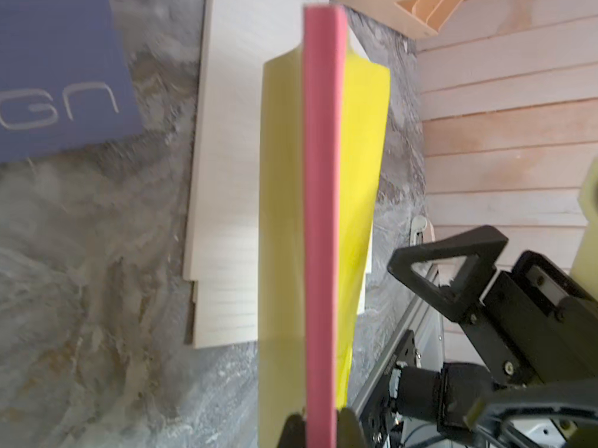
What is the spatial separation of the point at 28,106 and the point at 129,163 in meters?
0.054

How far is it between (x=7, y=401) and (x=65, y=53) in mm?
139

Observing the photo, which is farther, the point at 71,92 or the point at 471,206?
the point at 471,206

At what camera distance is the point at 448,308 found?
25.6cm

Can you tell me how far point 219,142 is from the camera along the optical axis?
0.881ft

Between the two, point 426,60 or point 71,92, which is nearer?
point 71,92

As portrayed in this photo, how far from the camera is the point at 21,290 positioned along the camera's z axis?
0.175m

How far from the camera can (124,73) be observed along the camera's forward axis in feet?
0.621

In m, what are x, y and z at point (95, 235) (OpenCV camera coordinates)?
(-0.100, 0.005, 0.202)

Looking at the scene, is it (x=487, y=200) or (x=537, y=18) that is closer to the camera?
(x=537, y=18)

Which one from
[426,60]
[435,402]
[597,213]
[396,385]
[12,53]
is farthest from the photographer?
[426,60]

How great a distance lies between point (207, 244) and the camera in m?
0.261

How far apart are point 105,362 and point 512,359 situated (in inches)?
8.87

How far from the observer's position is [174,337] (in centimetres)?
24.3

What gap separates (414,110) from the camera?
663mm

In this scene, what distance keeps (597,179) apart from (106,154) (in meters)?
0.244

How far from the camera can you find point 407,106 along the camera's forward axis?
24.80 inches

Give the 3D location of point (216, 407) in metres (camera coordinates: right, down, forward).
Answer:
(-0.054, 0.113, 0.273)

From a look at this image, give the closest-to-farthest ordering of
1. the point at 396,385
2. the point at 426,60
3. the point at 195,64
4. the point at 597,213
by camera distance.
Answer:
1. the point at 597,213
2. the point at 195,64
3. the point at 396,385
4. the point at 426,60

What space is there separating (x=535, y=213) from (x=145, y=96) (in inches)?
27.32

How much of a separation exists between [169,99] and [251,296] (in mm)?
142

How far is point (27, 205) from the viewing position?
0.578 ft

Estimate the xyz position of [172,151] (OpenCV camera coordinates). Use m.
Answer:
(-0.075, -0.041, 0.238)
